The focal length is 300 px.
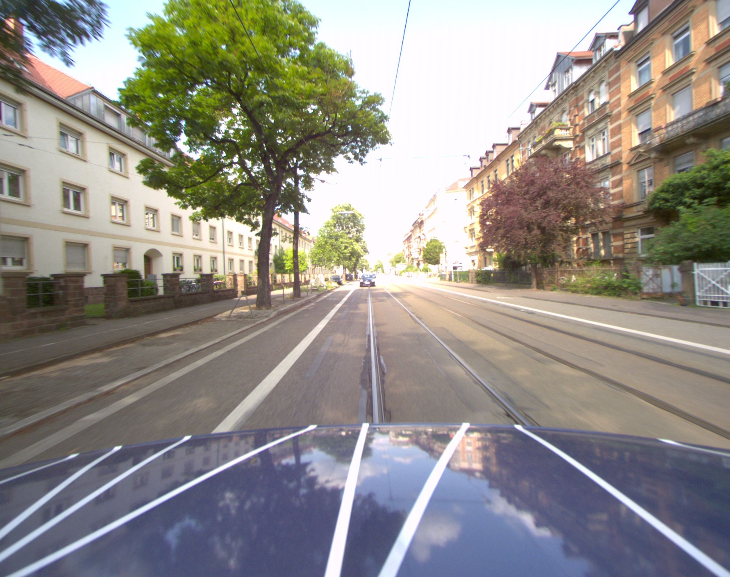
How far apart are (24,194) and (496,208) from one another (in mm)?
25570

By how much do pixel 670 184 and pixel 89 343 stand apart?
2396 cm

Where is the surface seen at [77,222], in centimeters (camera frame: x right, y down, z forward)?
(-1486, -345, 1525)

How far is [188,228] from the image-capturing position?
2462 cm

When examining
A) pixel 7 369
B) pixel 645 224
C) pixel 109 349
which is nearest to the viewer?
pixel 7 369

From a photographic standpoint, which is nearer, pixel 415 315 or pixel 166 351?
pixel 166 351

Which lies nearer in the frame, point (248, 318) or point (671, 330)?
point (671, 330)

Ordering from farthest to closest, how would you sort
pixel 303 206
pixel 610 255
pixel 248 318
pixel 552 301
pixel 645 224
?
1. pixel 610 255
2. pixel 645 224
3. pixel 303 206
4. pixel 552 301
5. pixel 248 318

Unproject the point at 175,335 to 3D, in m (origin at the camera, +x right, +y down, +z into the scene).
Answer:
(-5.66, 1.38, 8.95)

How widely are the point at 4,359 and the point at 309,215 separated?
1178 centimetres

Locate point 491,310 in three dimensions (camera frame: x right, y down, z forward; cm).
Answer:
(501, 86, 1179)

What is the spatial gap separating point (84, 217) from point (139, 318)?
884cm

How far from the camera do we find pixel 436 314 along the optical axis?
36.5 ft

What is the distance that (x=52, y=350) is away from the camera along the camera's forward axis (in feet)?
22.8

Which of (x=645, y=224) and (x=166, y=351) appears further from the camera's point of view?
(x=645, y=224)

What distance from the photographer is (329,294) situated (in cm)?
2512

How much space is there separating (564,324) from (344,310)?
8303 millimetres

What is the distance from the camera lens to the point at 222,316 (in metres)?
12.1

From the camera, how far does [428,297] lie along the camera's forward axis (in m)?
17.9

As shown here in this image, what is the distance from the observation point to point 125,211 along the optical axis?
1837 centimetres

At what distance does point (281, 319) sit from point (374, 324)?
4.40 meters

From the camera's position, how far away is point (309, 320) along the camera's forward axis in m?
11.4

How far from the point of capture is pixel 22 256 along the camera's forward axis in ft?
42.7
